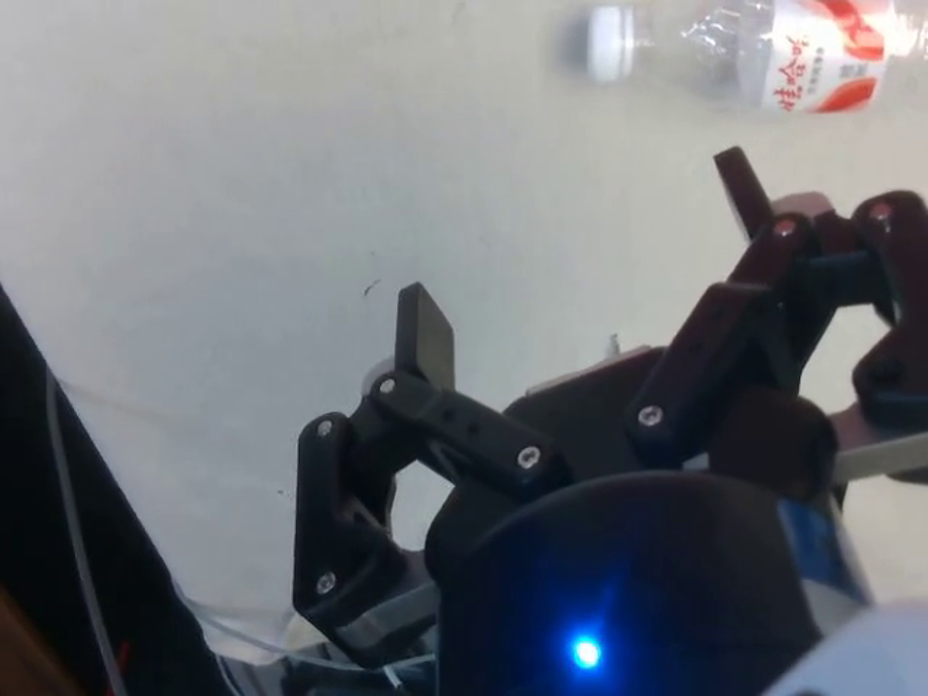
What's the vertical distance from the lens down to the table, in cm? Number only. 42.9
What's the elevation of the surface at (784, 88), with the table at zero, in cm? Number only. 6.4
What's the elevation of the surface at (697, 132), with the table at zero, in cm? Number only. 0.0
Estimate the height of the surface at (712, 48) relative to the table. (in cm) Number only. 5.4
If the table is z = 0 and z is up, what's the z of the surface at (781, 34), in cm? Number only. 6.2
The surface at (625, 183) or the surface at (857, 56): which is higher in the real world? surface at (857, 56)
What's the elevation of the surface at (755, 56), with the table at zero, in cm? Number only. 6.1
